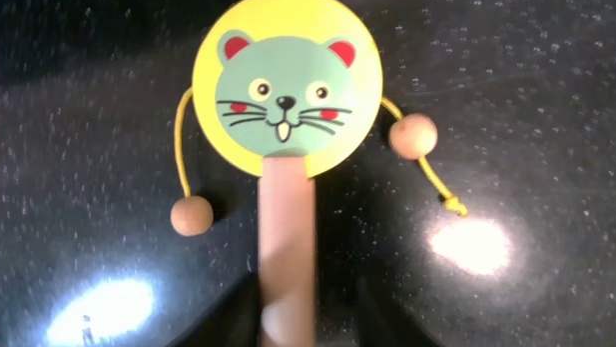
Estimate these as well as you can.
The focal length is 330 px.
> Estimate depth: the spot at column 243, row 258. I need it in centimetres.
Depth: 10.1 cm.
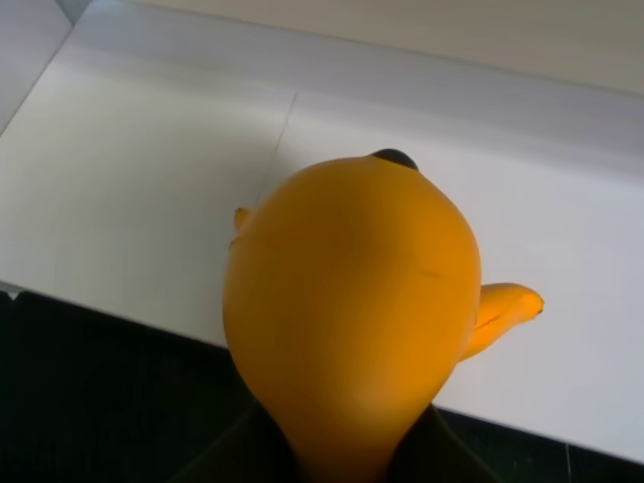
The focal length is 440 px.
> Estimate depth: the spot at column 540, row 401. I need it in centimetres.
Depth: 18.5 cm.
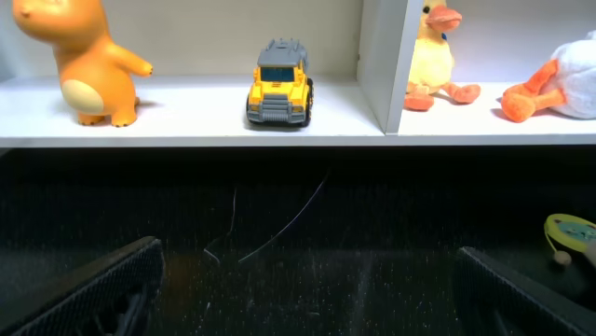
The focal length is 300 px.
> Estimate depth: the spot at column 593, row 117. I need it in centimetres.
Depth: 30.3 cm.
